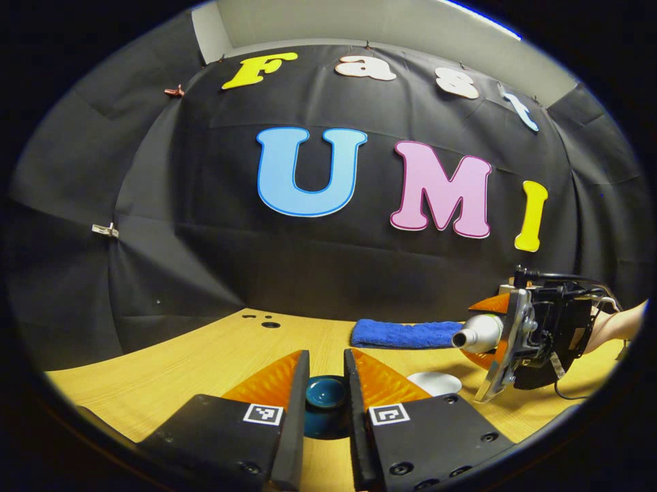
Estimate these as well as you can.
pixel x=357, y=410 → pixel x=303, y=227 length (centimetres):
57.9
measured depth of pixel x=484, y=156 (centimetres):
58.8
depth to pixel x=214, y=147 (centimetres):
59.8
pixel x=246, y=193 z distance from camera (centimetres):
60.9
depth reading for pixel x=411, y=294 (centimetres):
63.2
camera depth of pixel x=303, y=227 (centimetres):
62.1
